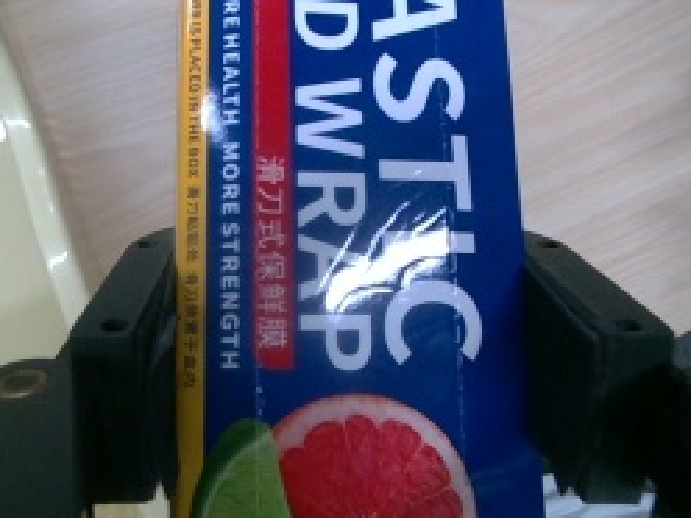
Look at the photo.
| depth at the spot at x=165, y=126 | 13.0 inches |
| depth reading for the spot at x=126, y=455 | 2.8 inches |
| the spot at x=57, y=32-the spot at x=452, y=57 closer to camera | The spot at x=452, y=57 |
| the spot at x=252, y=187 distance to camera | 3.4 inches |
